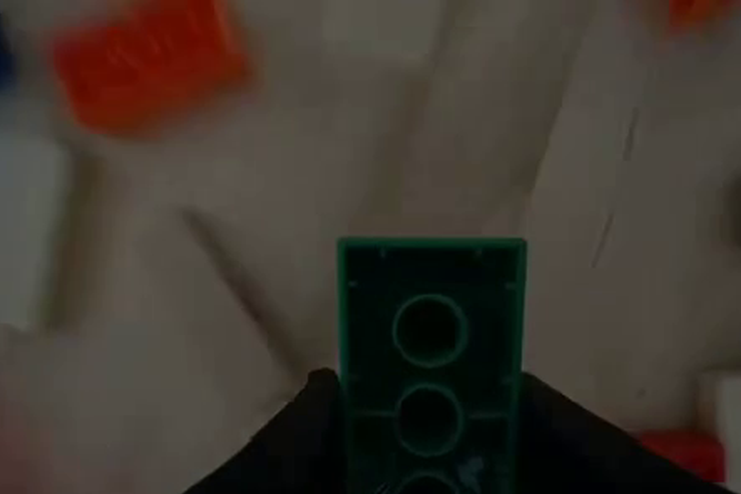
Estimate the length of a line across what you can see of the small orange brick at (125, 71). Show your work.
Physical span ≈ 6.5 cm
Opposite edges: (66, 94), (232, 30)
Span in pixels = √((232 − 66)² + (94 − 30)²) = 178 px
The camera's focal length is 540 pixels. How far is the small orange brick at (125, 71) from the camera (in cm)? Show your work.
Distance = focal length × physical span / span in pixels = 540 × 6.5 / 178 = 19.7 cm
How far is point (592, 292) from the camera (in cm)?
19.4
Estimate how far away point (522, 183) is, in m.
0.196
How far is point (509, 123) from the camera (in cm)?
19.6
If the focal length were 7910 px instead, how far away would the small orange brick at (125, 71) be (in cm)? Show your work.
Distance = focal length × physical span / span in pixels = 7910 × 6.5 / 178 = 288.8 cm
